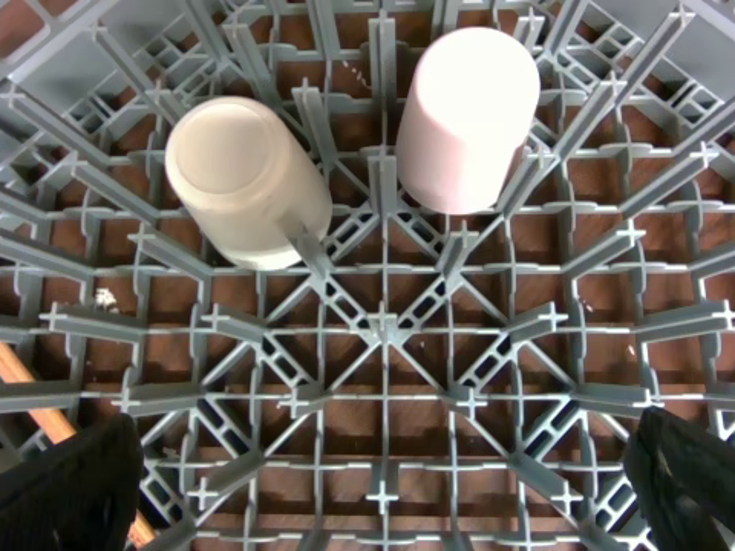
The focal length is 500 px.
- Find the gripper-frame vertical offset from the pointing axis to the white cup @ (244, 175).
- Up by 2.0 centimetres
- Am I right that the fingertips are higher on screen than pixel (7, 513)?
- Yes
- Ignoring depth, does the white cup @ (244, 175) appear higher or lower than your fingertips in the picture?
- Higher
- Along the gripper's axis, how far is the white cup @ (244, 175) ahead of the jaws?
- 14.4 centimetres
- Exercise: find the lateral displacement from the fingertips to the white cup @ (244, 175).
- Left by 5.9 centimetres
